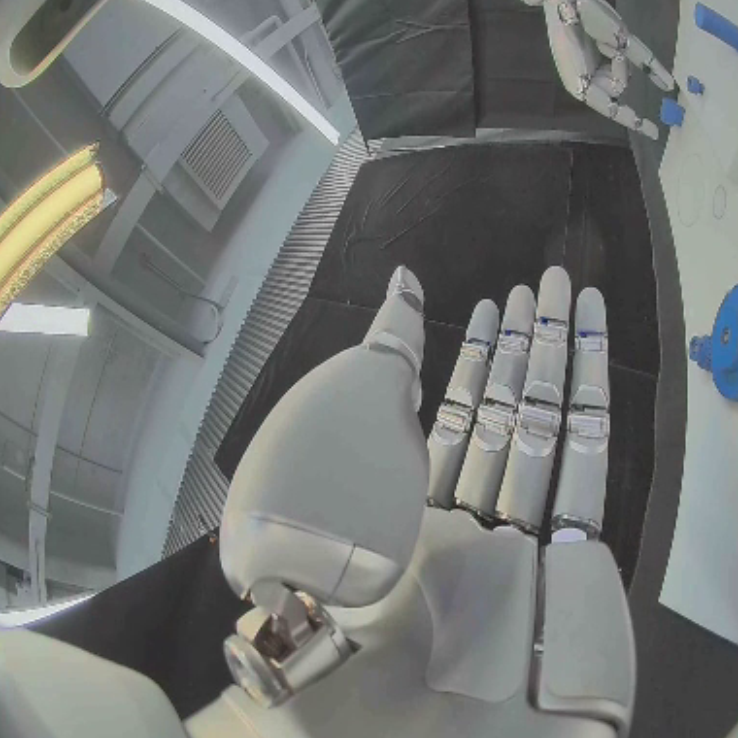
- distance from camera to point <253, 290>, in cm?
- Approx. 176.5 cm.
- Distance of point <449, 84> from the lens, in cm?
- Approx. 84.0 cm.
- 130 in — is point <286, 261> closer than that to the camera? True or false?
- True.
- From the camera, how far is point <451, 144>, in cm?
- Approx. 108.1 cm.
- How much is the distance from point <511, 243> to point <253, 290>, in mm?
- Approx. 1645 mm.
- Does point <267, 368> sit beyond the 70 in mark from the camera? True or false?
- False.
